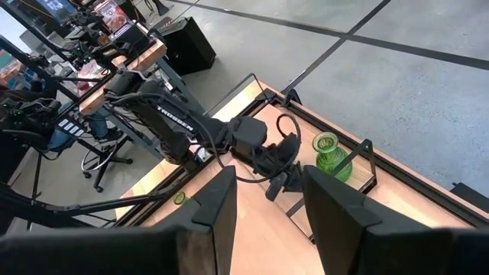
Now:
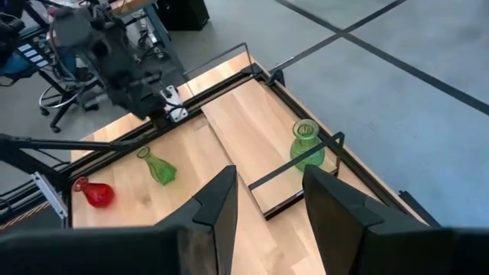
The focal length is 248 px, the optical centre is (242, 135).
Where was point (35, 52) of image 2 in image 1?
[72, 124]
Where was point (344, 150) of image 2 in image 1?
[376, 154]
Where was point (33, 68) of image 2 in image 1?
[72, 138]
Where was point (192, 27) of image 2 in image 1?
[202, 67]
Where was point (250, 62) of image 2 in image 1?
[262, 89]
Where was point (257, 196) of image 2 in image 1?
[299, 221]
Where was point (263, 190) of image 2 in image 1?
[302, 214]
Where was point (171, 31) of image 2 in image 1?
[184, 75]
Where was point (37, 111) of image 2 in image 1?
[80, 176]
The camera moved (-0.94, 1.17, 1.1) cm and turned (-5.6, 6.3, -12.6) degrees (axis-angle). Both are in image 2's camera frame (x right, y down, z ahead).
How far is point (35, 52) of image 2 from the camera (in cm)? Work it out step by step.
Same point in image 1: (72, 124)
Lens distortion: small
With the camera's turn undone = (72, 124) rotated by (5.6, -6.3, 12.6) degrees = (35, 53)
Parallax in y = 53 − 52 = 1 px, too small to triangulate
Depth by eye ≈ 176.6 cm
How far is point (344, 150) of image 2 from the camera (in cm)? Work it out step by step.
Same point in image 1: (376, 154)
Lens distortion: small
With the camera's turn undone = (376, 154) rotated by (5.6, -6.3, 12.6) degrees = (338, 154)
Parallax in x = 338 − 344 = -6 px, too small to triangulate
Depth by eye ≈ 61.6 cm
